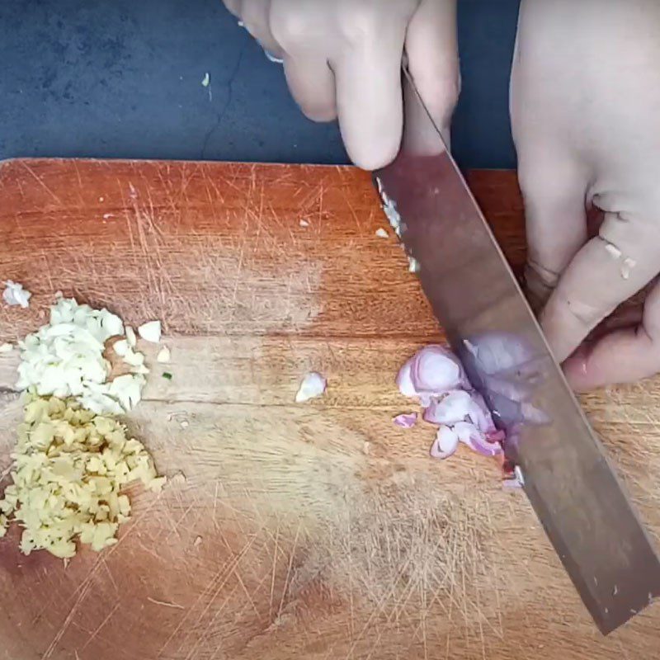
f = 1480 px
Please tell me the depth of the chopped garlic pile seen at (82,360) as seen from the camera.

0.487 meters

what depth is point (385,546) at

0.472 meters

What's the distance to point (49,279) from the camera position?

0.506 meters

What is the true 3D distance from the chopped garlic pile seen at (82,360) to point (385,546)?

0.117 meters

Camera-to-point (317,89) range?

0.471 meters

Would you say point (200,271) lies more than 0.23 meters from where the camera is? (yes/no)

Yes

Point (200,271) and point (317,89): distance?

0.078 meters

